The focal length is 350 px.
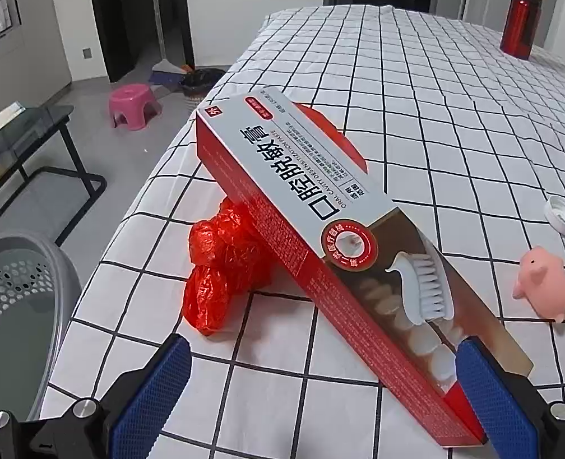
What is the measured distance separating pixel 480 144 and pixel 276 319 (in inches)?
10.60

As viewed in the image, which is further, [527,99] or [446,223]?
[527,99]

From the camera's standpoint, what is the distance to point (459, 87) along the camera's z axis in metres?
0.40

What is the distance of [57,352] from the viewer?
19.3 cm

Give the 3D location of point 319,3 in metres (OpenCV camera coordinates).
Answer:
(0.181, -1.398, 1.783)

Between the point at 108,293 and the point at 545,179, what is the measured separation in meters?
0.39

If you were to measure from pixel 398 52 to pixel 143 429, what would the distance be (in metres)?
0.58

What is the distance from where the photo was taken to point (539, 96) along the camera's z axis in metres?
0.41

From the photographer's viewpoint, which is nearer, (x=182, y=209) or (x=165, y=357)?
(x=165, y=357)

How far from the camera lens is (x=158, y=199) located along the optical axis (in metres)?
0.26

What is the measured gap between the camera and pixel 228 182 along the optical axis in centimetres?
17.3

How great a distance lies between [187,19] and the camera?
1985mm

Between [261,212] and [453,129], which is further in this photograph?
[453,129]

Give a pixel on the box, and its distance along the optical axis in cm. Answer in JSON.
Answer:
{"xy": [352, 260], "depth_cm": 13.8}

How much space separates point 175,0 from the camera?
6.164 ft

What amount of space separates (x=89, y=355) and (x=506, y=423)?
0.21 m

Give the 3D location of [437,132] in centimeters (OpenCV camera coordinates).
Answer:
(15.5, -10.1, 31.5)

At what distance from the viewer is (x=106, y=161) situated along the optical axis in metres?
1.63
